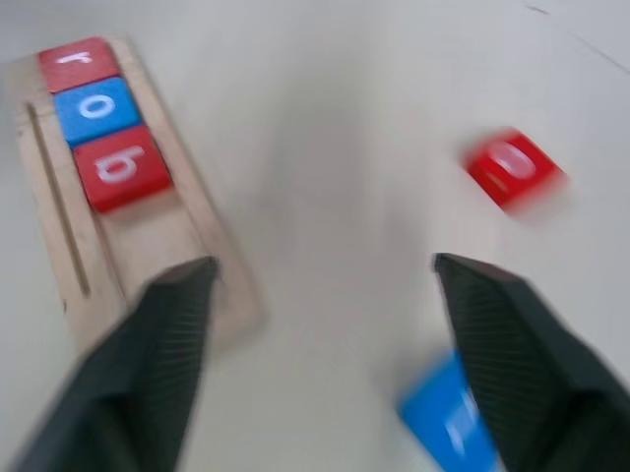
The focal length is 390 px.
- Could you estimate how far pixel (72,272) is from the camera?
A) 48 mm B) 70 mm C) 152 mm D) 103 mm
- C)
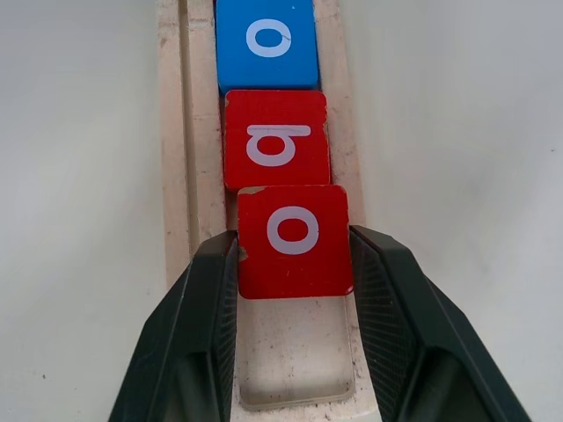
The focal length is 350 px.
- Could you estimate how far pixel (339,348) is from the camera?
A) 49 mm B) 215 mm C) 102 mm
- C)
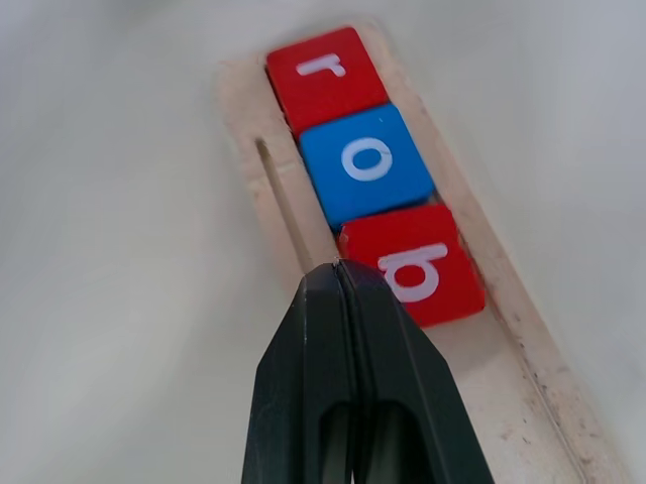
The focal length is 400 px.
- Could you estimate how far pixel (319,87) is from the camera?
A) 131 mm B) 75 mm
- A)
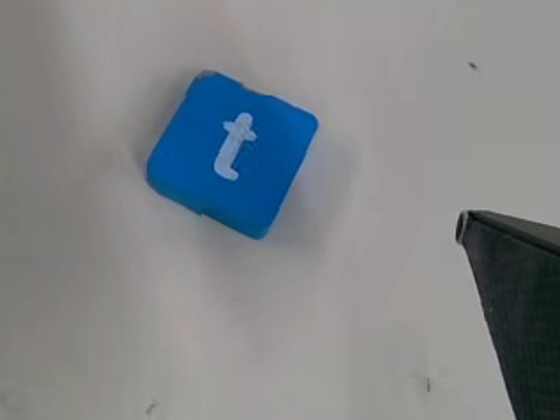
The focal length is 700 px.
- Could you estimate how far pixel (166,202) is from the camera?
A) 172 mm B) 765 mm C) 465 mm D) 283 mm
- A)
